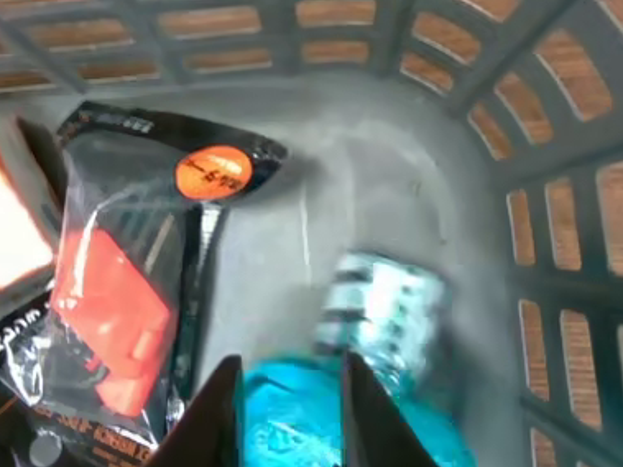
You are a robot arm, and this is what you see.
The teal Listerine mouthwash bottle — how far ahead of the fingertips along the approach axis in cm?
6.3 cm
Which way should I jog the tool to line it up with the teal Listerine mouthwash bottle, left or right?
Right
